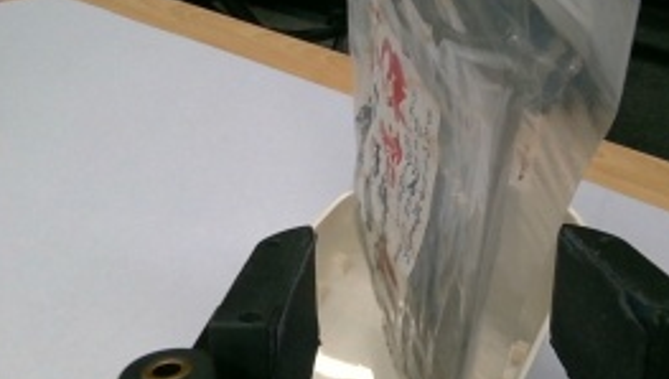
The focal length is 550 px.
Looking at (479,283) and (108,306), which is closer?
(479,283)

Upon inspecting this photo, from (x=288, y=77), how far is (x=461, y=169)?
40.3 centimetres

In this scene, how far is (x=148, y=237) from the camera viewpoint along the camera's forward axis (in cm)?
39.9

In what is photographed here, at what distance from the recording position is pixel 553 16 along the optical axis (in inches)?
3.86

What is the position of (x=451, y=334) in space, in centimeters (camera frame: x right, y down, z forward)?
(3.5, 4.3, 15.9)

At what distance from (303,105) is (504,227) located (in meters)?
0.381

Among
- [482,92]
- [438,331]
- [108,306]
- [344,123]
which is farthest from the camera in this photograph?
[344,123]

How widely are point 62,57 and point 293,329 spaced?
571mm

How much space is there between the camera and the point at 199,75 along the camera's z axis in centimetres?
53.2

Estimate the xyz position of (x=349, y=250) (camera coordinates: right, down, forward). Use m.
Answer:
(0.010, 0.040, 0.356)

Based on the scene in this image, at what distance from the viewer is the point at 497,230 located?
0.405 feet

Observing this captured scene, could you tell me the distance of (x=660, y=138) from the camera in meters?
1.422

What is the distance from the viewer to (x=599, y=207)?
38.7 centimetres

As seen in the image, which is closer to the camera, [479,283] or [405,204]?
[479,283]

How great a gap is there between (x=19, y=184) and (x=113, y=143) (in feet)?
0.243

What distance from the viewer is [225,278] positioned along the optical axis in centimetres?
36.9

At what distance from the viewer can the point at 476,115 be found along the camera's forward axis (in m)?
0.121

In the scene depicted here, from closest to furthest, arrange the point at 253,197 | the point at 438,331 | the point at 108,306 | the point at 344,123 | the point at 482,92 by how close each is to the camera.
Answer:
the point at 482,92 < the point at 438,331 < the point at 108,306 < the point at 253,197 < the point at 344,123

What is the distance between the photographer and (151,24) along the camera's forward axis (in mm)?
634

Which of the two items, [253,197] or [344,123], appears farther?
[344,123]

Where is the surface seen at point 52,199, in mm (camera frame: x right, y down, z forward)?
(-209, 9, 433)

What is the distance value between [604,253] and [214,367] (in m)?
0.061

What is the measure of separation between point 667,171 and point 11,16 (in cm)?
66.3
